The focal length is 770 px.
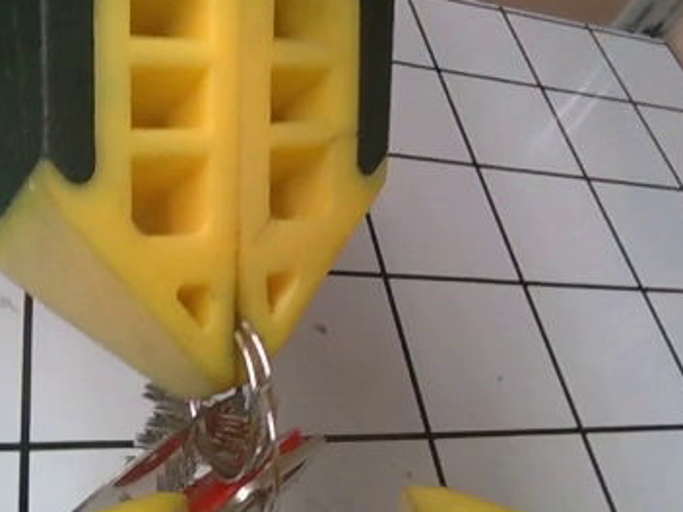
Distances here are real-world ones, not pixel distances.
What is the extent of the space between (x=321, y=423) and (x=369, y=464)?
0.031m

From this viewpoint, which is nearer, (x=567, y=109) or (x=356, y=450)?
(x=356, y=450)

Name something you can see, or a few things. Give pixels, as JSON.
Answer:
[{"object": "keyring", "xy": [259, 379]}, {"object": "keys", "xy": [206, 466]}]

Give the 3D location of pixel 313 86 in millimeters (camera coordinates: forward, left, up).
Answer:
(108, 4, 24)

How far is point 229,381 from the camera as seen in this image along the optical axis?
102 millimetres

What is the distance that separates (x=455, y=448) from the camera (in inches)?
15.95

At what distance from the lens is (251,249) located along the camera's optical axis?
101mm

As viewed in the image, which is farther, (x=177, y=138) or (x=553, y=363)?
(x=553, y=363)

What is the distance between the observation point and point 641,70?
0.736 metres

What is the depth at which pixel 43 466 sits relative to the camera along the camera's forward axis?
316 millimetres

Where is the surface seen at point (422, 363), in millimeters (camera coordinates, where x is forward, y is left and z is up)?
(429, -44, -59)

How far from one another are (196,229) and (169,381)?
2.5 centimetres

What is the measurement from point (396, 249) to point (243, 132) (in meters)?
0.378

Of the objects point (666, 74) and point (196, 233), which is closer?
point (196, 233)

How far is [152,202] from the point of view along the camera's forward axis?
10.2cm

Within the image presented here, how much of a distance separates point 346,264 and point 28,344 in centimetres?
18.5

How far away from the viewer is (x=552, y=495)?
1.354ft

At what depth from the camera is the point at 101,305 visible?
100 millimetres
